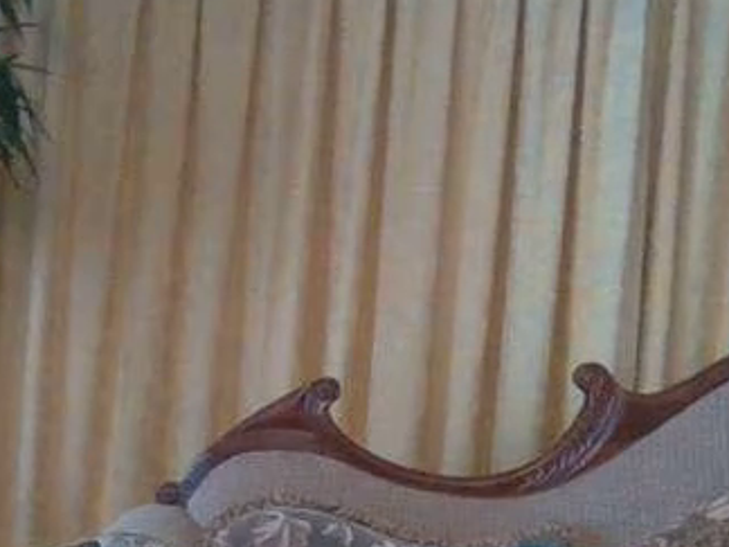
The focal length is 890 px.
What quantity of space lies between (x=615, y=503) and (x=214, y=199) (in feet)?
4.267

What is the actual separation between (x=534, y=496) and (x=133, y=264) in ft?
4.118

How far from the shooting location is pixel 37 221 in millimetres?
2438

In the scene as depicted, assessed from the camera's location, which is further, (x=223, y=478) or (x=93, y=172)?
(x=93, y=172)

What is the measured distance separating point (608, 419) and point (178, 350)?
3.804ft

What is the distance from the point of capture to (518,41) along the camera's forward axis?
2.472m

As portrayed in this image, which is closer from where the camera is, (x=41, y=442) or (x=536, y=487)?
(x=536, y=487)

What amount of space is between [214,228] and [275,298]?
0.258m

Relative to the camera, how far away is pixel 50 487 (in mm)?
2389

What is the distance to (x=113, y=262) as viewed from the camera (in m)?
2.440

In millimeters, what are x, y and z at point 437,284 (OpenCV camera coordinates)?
(191, 35, 2429)

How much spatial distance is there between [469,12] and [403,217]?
0.573 metres

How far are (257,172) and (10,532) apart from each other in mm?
1236

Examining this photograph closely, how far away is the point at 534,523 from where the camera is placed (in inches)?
70.72

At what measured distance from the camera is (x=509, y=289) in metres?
2.414

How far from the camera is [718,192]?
2493 millimetres

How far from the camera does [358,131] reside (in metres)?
2.454

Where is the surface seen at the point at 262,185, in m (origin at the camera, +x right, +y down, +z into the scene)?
(-0.285, -0.237, 2.451)

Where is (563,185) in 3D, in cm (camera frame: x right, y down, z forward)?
(51.3, -22.3, 241.7)

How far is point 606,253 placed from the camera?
7.828 feet

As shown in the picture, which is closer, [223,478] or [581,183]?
[223,478]
